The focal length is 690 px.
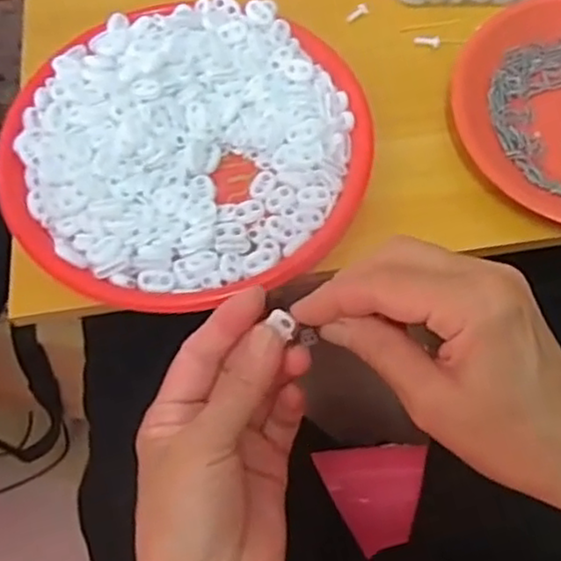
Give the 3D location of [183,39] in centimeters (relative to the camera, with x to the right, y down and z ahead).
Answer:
(-6.7, -16.7, 47.4)

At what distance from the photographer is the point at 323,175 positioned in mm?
455

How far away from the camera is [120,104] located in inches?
17.90

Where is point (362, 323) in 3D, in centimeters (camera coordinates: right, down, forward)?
(3.5, 1.8, 29.8)

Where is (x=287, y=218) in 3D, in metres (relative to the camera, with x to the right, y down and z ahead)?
(0.005, -0.040, 0.450)

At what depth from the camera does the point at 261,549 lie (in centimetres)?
29.8

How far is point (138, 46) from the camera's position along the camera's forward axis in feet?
1.538

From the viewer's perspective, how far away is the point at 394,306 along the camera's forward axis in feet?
0.908

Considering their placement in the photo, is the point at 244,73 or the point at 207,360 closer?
the point at 207,360

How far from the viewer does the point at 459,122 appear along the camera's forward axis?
45.7cm

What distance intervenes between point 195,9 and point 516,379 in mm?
360

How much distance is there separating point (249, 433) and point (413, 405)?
9.7 cm

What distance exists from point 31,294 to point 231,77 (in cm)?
19.4

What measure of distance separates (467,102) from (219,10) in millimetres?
189

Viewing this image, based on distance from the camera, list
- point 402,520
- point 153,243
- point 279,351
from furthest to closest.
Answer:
point 402,520, point 153,243, point 279,351

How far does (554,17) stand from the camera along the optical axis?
489 millimetres

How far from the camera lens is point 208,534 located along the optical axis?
283 mm

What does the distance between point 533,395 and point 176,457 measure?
0.145 metres

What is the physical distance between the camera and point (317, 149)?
45.9 cm

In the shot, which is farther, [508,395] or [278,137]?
[278,137]

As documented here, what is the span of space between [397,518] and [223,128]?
1.048 ft

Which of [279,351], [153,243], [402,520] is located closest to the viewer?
[279,351]
